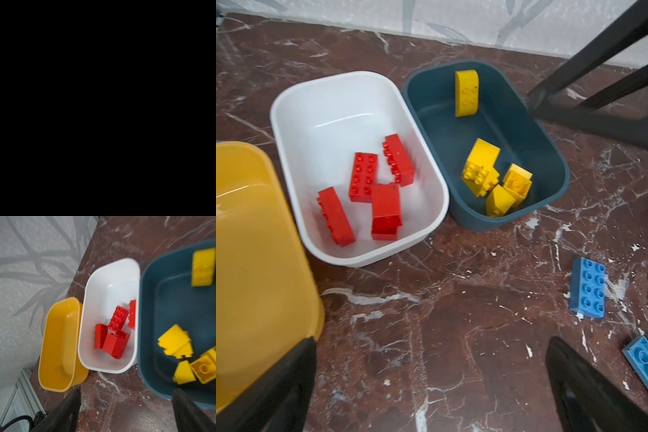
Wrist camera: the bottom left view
How far is the dark teal tub located at x=199, y=305 from where the fingertips are (centimetres)? About 23.3 centimetres
which way in the cam pic up or down so the jaws face the white tub located at x=111, y=277 Up
What direction, left or right, puts the gripper in line with the white tub located at x=111, y=277? Left
How far away from the viewer does the white tub located at x=111, y=277 sit (centimetres)? About 35.1 centimetres
